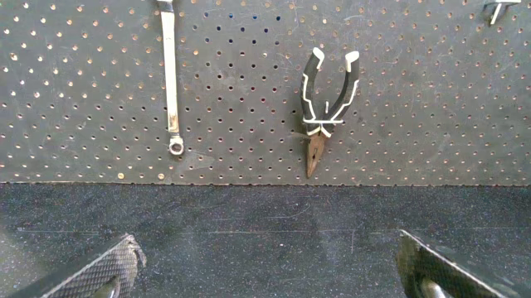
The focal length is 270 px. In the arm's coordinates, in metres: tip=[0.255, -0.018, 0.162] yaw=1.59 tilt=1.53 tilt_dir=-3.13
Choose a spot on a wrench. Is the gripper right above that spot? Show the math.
Wrench: pixel (172, 127)
Going straight down, the gripper lands: below the picture
Gap right in the picture ≈ -0.111 m
Gap up in the picture ≈ 0.212 m
Picture right, in the arm's axes = (cos(yaw), sin(yaw)) = (cos(1.59), sin(1.59)) = (-0.019, 1.000)
Picture up, in the arm's axes = (-sin(yaw), cos(yaw)) = (-1.000, -0.019)
Move = gap right × picture right + gap up × picture up = -0.111 × (-0.019, 1.000) + 0.212 × (-1.000, -0.019) = (-0.210, -0.115) m
Goal = tip + move = (0.255, -0.018) + (-0.210, -0.115) = (0.045, -0.133) m
Distance to move = √((-0.210)² + (-0.115)²) = 0.239 m
Lined up (within 0.02 m)? 0.239 ≥ 0.02, so no
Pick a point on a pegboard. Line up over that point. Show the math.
Pegboard: pixel (434, 129)
Going straight down, the gripper lands: below the picture
Gap right in the picture ≈ 0.218 m
Gap up in the picture ≈ 0.266 m
Picture right, in the arm's axes = (cos(yaw), sin(yaw)) = (cos(1.59), sin(1.59)) = (-0.019, 1.000)
Picture up, in the arm's axes = (-sin(yaw), cos(yaw)) = (-1.000, -0.019)
Move = gap right × picture right + gap up × picture up = 0.218 × (-0.019, 1.000) + 0.266 × (-1.000, -0.019) = (-0.270, 0.213) m
Goal = tip + move = (0.255, -0.018) + (-0.270, 0.213) = (-0.015, 0.195) m
Distance to move = √((-0.270)² + 0.213²) = 0.344 m
Lined up before moving (within 0.02 m)? 0.344 ≥ 0.02, so no
